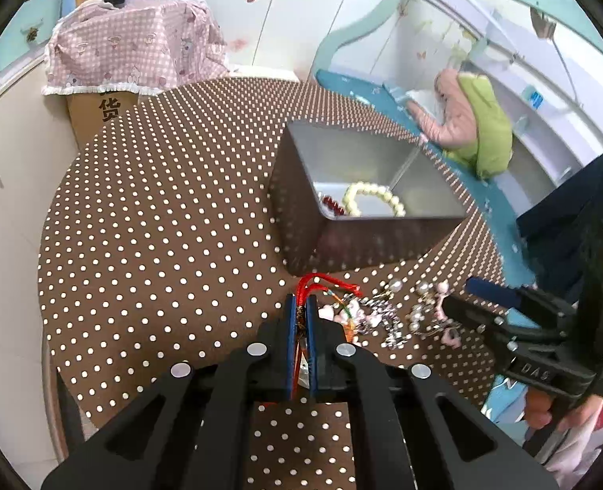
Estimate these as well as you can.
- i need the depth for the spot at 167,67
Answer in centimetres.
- 52.0 centimetres
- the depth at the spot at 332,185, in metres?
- 0.236 metres
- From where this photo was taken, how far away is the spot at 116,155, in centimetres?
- 18.4 centimetres
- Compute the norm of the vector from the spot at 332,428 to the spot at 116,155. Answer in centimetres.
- 30.2 centimetres
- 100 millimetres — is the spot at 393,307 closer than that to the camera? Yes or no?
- no
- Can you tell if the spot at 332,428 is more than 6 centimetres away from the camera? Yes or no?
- yes
